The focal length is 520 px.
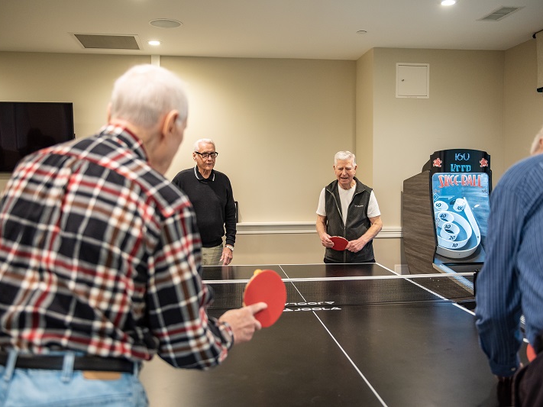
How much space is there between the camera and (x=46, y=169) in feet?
3.53

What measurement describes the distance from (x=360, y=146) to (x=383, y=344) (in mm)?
4586

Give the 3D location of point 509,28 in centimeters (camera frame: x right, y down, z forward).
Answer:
(240, -176, 520)

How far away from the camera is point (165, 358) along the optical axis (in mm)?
1114

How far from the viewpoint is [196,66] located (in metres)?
6.27

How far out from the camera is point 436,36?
5456 millimetres

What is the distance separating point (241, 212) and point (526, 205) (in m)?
5.18

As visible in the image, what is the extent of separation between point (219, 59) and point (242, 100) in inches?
21.8

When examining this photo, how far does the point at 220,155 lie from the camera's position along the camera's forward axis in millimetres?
6370

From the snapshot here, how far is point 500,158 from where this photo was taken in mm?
6189

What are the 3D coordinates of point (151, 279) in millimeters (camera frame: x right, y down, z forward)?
(-240, 153, 1048)

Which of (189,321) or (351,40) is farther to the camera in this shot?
(351,40)

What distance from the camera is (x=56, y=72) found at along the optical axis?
20.2 ft

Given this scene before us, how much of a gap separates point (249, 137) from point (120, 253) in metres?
5.45

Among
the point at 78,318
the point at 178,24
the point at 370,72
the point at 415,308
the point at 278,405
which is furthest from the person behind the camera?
the point at 370,72

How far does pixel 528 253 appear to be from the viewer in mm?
1320

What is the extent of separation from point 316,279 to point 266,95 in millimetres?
3686

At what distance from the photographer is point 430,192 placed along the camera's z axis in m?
5.27

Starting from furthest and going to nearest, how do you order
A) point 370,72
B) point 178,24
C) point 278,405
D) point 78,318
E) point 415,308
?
point 370,72 → point 178,24 → point 415,308 → point 278,405 → point 78,318

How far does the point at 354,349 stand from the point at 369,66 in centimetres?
462

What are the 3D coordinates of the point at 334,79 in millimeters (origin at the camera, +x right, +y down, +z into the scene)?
(778, -1536, 6461)

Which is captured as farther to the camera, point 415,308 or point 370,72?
point 370,72

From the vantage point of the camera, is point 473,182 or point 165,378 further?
point 473,182
